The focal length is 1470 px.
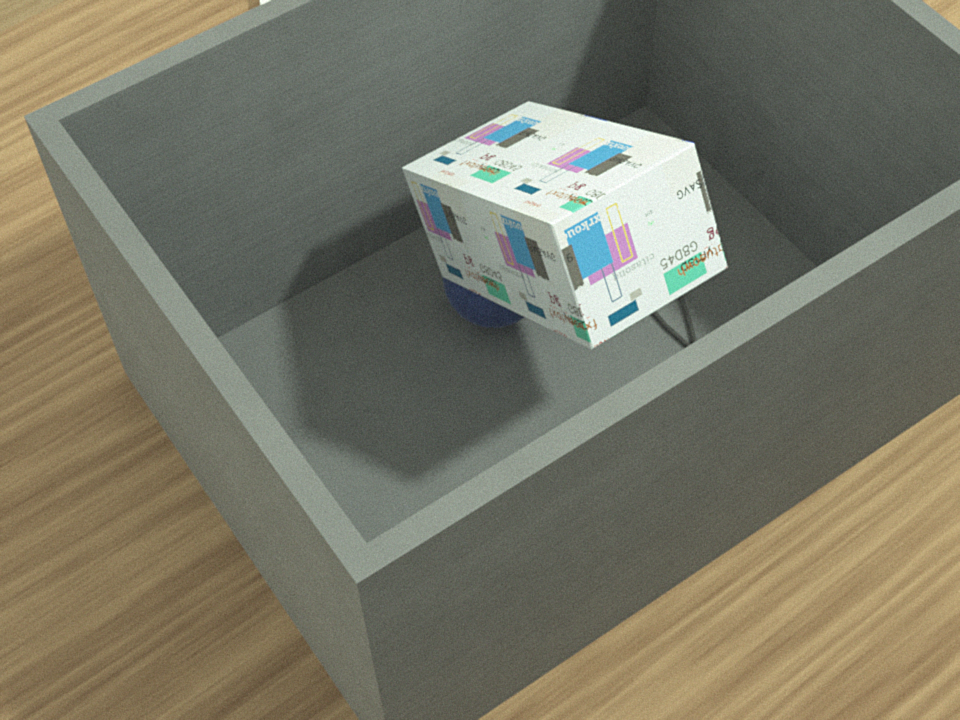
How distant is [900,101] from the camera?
769 mm

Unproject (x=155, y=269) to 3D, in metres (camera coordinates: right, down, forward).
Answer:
(-0.143, -0.040, 0.650)

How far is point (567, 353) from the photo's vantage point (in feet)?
2.896

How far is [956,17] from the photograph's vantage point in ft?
3.418

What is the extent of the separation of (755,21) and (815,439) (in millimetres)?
248

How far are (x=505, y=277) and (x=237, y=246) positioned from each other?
17.5 cm

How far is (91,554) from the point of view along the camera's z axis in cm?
81.7

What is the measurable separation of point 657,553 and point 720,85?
31.8 cm

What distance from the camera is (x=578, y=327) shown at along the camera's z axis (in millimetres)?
715

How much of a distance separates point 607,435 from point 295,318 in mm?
345

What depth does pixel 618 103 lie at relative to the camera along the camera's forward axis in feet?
3.197

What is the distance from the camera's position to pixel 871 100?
0.789 metres

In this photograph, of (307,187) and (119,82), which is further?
(307,187)

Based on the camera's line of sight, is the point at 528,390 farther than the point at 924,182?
Yes

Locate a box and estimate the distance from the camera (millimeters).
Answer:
[568,219], 686 millimeters

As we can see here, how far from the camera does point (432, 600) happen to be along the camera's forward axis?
616mm

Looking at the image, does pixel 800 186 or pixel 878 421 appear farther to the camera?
pixel 800 186

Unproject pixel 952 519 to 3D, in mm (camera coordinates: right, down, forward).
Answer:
(262, 88, 818)
